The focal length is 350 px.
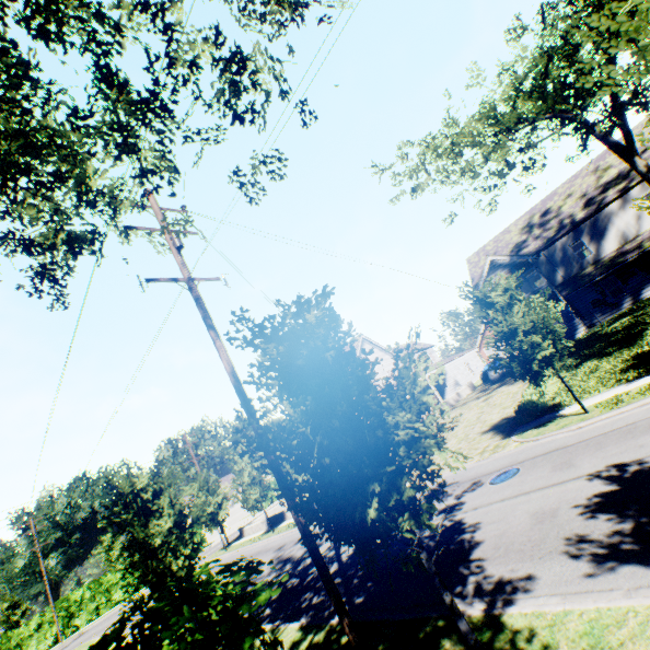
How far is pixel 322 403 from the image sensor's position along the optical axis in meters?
5.41

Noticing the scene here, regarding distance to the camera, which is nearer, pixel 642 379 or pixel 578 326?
pixel 642 379

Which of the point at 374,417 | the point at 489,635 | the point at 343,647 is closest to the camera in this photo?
the point at 374,417

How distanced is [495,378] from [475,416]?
9.56 m

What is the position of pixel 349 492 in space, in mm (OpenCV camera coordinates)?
(379, 2577, 5357)

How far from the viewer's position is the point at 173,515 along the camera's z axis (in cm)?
1339

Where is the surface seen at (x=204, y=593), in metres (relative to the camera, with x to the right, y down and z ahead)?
(-1.31, 2.91, 3.80)

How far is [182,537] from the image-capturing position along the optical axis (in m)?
13.3

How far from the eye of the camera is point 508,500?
9.74 meters

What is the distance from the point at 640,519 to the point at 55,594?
10525cm

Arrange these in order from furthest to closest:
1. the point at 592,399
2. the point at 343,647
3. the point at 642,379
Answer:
the point at 592,399, the point at 642,379, the point at 343,647

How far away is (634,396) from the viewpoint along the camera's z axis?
1164 centimetres

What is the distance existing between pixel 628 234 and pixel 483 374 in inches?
767

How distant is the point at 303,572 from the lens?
13.7 m

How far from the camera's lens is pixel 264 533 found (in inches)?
1113

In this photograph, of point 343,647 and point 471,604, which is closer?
point 471,604

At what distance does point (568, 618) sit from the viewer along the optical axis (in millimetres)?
4867

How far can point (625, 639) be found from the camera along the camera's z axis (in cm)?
415

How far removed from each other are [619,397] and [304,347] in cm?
1303

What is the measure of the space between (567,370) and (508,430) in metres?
5.54

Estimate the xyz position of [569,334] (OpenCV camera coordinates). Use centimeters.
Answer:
(1836, 72, 2605)

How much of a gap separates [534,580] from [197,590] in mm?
5925

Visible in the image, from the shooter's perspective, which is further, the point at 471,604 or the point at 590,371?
the point at 590,371
